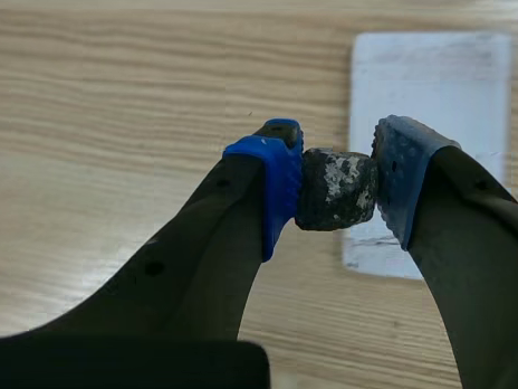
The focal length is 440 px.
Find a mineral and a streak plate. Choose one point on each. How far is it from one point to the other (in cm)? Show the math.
Mineral: at (334, 190), depth ≈ 12.6 cm
Streak plate: at (430, 78), depth ≈ 17.2 cm
Offset across the image ≈ 5.6 cm
Depth offset = 17.2 − 12.6 = 4.6 cm
Distance = √(offset across the image² + depth offset²) = √(5.6² + 4.6²) = 7.2 cm
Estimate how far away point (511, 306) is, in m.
0.08
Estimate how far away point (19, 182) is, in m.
0.24
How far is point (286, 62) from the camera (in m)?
0.20
